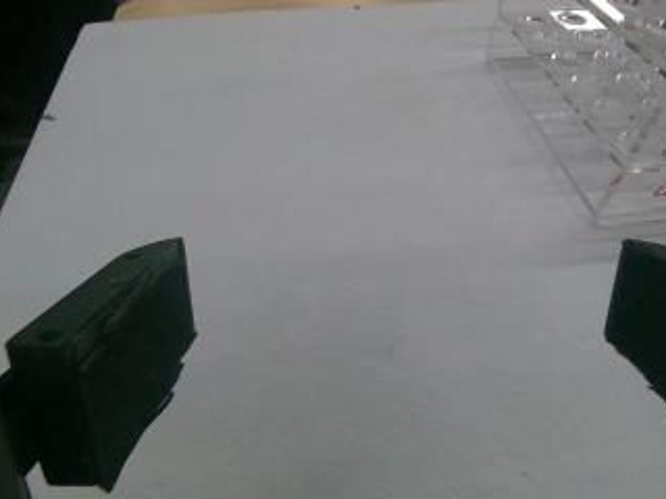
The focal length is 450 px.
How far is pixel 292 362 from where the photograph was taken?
0.155 m

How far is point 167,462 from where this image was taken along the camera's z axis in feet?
0.439

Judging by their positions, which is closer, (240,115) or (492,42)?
(240,115)

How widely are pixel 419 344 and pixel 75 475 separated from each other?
4.58 inches

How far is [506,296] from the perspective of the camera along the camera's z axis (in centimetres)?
17.2

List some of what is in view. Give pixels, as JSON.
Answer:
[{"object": "clear rack", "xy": [662, 115]}]

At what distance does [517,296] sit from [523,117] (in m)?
0.128

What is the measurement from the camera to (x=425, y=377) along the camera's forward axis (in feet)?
0.496

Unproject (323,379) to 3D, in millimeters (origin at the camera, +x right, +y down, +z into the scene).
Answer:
(-3, 43, 151)

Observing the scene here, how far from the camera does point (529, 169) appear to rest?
22.2 cm

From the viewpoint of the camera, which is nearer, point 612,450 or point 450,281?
point 612,450

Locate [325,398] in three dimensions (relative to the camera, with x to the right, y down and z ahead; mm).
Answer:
(-2, 48, 147)

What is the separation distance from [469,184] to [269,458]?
150 mm

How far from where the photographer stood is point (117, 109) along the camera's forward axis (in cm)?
25.9

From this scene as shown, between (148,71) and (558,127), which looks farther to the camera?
(148,71)

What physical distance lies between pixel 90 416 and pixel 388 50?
0.297 meters

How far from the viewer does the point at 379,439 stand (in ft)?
0.452

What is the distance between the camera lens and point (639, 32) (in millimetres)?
168
